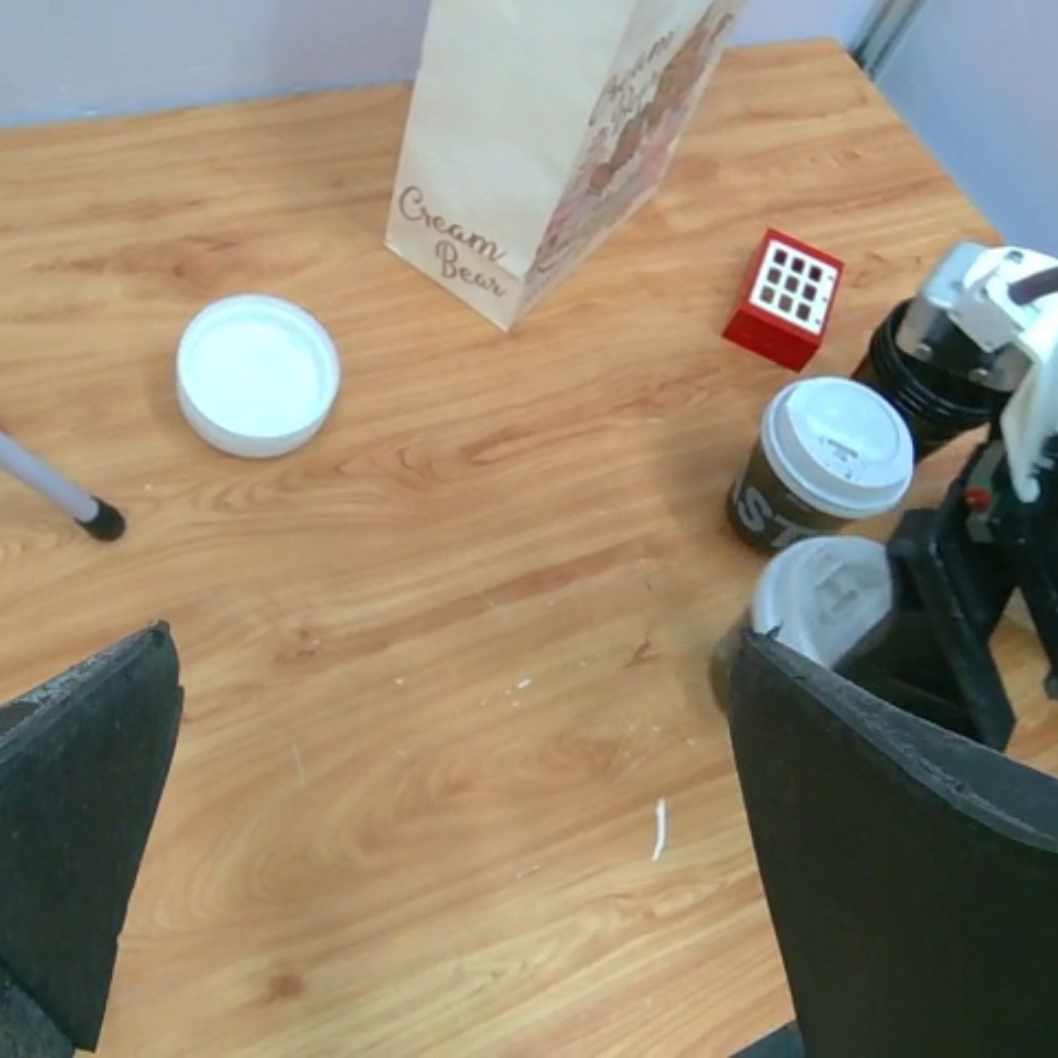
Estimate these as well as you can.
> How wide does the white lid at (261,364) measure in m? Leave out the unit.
0.091
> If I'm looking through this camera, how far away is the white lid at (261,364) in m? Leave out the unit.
0.558
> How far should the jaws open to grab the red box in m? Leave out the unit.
0.065
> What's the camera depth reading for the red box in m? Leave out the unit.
0.672
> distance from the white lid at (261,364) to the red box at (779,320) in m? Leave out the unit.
0.364
